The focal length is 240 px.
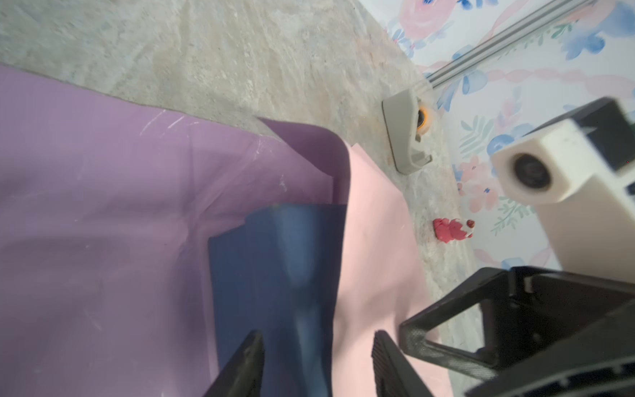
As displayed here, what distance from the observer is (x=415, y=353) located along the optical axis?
0.140 meters

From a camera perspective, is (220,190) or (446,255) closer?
(220,190)

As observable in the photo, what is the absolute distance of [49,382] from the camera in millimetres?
94

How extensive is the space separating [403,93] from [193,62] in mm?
310

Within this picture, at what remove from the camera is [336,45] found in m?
0.334

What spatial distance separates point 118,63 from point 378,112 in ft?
1.072

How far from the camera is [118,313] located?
0.113m

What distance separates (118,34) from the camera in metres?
0.143

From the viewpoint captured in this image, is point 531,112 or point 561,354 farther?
point 531,112

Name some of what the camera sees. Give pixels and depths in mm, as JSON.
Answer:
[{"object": "gift box", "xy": [272, 281], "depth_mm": 101}]

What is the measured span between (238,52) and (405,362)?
0.227m

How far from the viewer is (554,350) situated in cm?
8.8

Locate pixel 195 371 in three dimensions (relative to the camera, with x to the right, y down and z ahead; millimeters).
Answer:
(-65, 86, 129)

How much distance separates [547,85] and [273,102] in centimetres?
71.9

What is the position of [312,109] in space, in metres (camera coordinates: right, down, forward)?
(-0.005, -0.088, 0.259)

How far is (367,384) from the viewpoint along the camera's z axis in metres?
0.112

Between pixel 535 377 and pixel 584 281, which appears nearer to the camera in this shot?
pixel 535 377

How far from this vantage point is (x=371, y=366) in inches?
4.59
